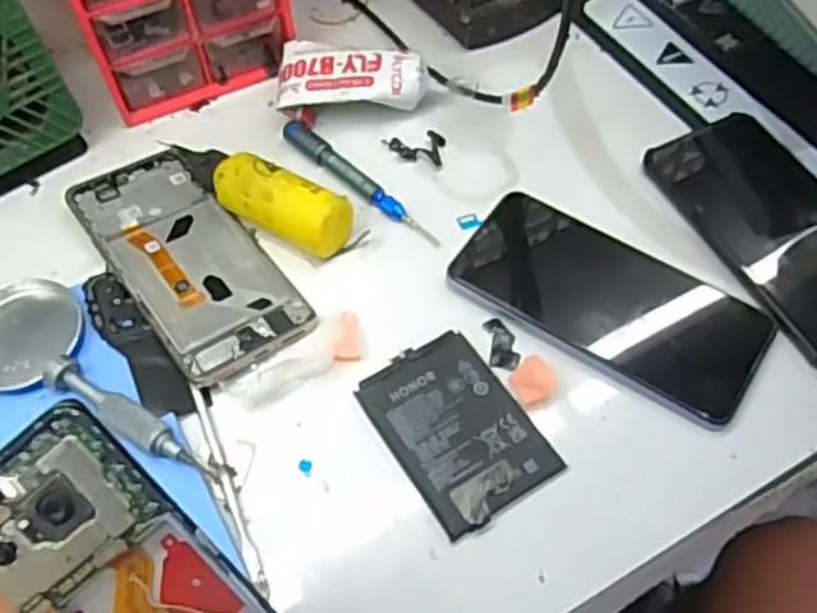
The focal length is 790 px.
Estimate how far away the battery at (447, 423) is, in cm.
38.7
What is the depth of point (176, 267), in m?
0.435
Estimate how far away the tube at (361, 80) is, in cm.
50.0
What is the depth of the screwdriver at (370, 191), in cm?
46.9
